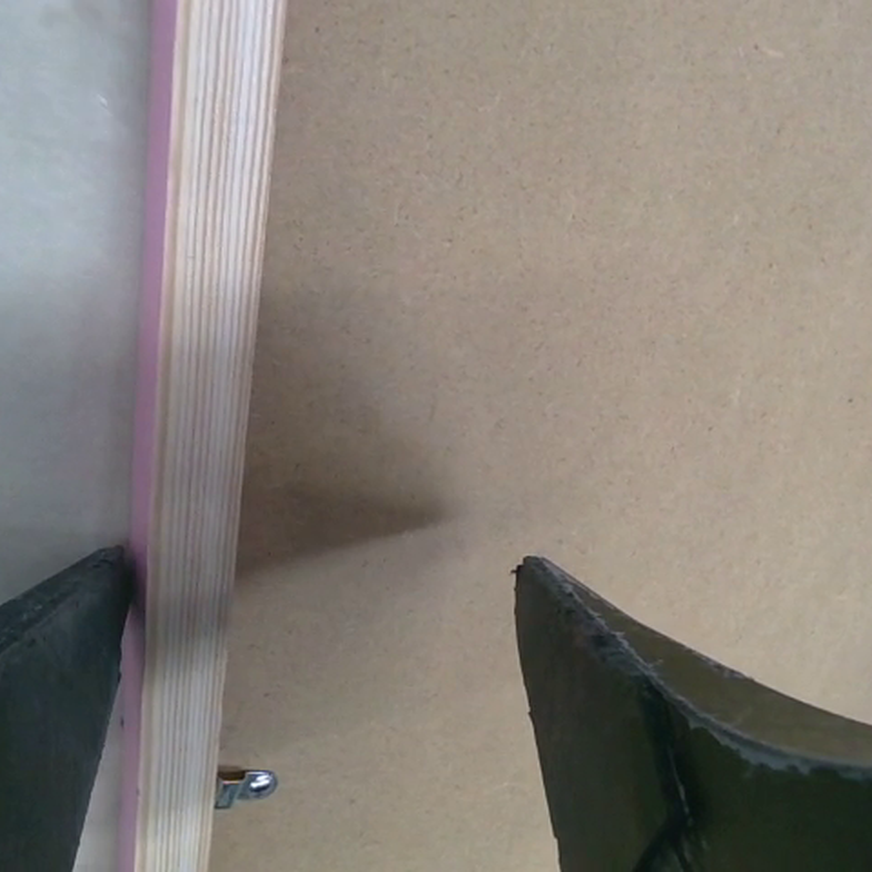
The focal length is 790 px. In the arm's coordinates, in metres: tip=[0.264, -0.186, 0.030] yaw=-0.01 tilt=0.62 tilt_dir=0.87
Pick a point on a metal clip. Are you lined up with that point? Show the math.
Metal clip: at (244, 785)
Spot straight below the gripper: (286, 537)
Error right in the image ≈ -0.010 m
Error up in the image ≈ -0.063 m
Image right, in the arm's axes = (cos(yaw), sin(yaw)) = (cos(-0.01), sin(-0.01)) = (1.000, -0.010)
Image up, in the arm's axes = (-sin(yaw), cos(yaw)) = (0.010, 1.000)
Move = error right · image right + error up · image up = -0.010 · (1.000, -0.010) + (-0.063) · (0.010, 1.000) = (-0.011, -0.063) m
New position = tip + move = (0.264, -0.186) + (-0.011, -0.063) = (0.253, -0.249) m
Length of the move = √((-0.011)² + (-0.063)²) = 0.064 m
Lined up (within 0.02 m)? 0.064 ≥ 0.02, so no
